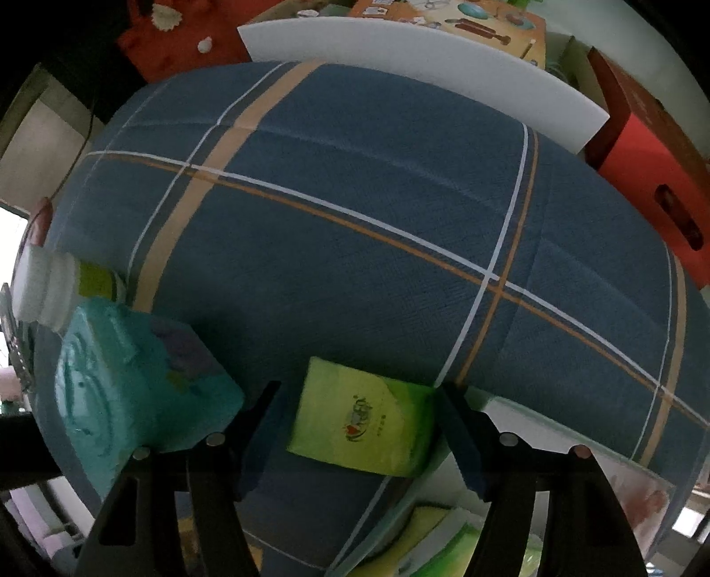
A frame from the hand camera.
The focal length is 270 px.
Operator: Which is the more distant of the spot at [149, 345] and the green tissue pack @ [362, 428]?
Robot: The farther one is the green tissue pack @ [362, 428].
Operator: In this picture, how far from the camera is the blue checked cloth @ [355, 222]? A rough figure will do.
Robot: 152 mm.
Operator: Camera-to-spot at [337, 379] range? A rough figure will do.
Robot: Depth: 122 mm.
